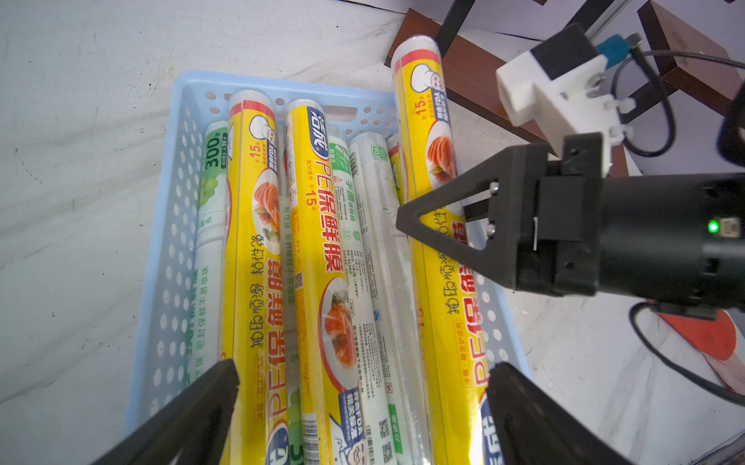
Query: am i left of the packed rolls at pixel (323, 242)
Answer yes or no.
Result: no
Query: How far forward of the tool tip is the packed rolls, along the tool axis?
Result: about 10.9 cm
